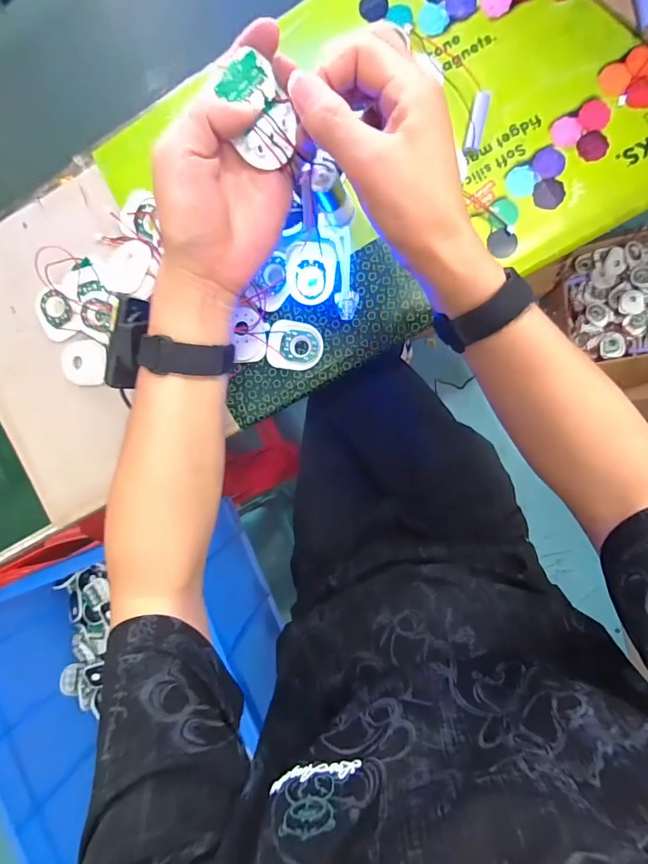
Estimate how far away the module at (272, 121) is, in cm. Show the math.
Edge pixels: (238, 49), (281, 169)
True size ~ 8.0 cm
Size in the image = sqrt((281 - 238)**2 + (169 - 49)**2) = 127 px
Focal length ~ 400 px
Distance = focal length * true size / size in the image = 400 * 8.0 / 127 = 25.2 cm
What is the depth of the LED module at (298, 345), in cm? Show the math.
Edge pixels: (266, 346), (323, 346)
True size ~ 5.9 cm
Size in the image = 323 - 266 = 57 px
Distance = focal length * true size / size in the image = 400 * 5.9 / 57 = 41.4 cm
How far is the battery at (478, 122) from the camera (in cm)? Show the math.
Edge pixels: (484, 90), (470, 154)
True size ~ 6.2 cm
Size in the image = sqrt((484 - 470)**2 + (154 - 90)**2) = 66 px
Distance = focal length * true size / size in the image = 400 * 6.2 / 66 = 37.6 cm
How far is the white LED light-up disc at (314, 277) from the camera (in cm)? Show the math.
Edge pixels: (311, 241), (311, 306)
True size ~ 6.3 cm
Size in the image = 306 - 241 = 65 px
Distance = focal length * true size / size in the image = 400 * 6.3 / 65 = 38.8 cm
